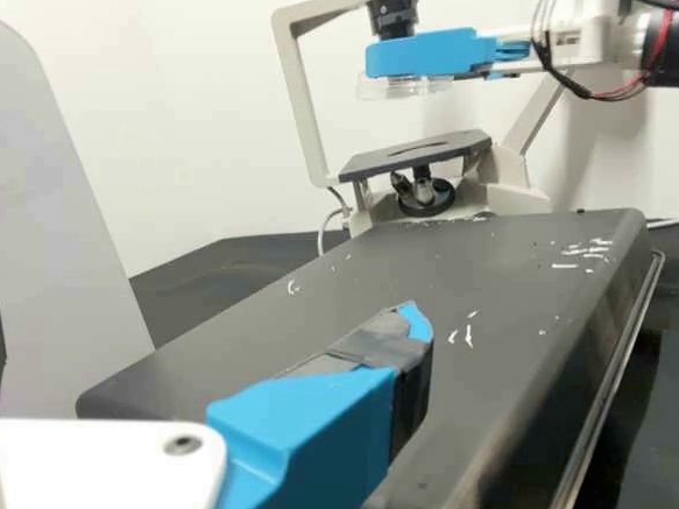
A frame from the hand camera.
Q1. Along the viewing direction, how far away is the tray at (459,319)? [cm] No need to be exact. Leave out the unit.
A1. 29

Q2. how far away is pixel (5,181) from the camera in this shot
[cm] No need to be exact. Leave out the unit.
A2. 33

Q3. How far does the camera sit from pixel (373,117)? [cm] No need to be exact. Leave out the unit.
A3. 87

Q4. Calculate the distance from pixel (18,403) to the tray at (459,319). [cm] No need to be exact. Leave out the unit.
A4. 27

